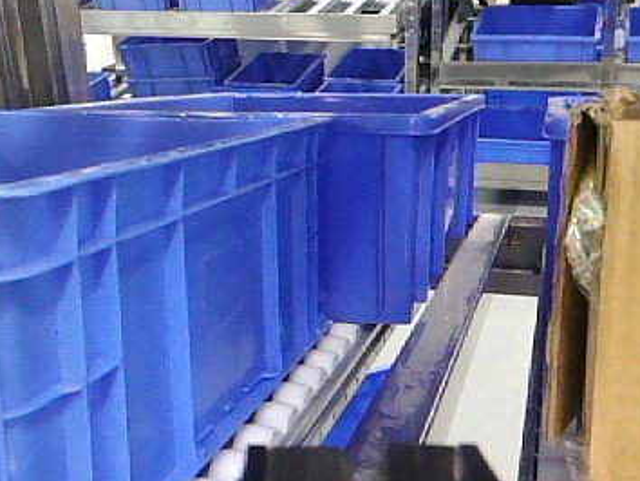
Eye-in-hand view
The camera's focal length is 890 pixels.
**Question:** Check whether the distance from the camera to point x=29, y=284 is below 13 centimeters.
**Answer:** no

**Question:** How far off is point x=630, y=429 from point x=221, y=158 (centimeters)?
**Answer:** 23.3 centimeters

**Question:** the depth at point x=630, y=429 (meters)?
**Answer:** 0.349 meters

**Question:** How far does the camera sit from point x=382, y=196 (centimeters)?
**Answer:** 67.5 centimeters

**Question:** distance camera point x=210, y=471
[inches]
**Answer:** 18.3 inches

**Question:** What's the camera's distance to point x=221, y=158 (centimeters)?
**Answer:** 45.5 centimeters

